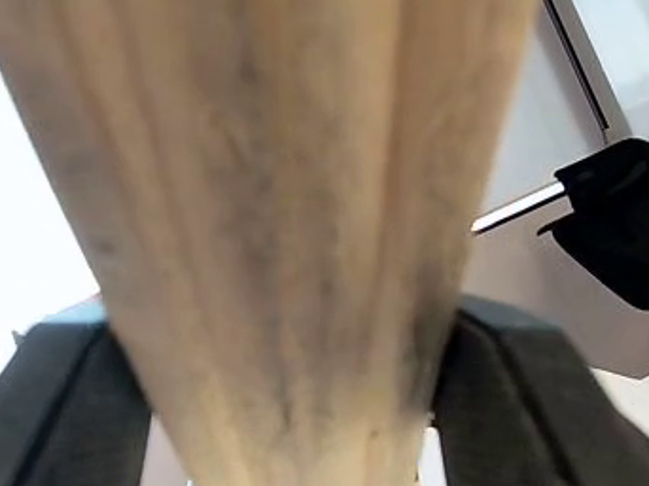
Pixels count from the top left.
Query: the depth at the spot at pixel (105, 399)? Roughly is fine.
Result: about 7 centimetres
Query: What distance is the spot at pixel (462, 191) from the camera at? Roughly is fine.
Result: about 7 centimetres
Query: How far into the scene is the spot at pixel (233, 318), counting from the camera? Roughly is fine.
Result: about 7 centimetres
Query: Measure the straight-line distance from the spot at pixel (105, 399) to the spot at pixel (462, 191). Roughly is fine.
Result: about 5 centimetres
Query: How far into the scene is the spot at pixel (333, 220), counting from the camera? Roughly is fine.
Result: about 6 centimetres
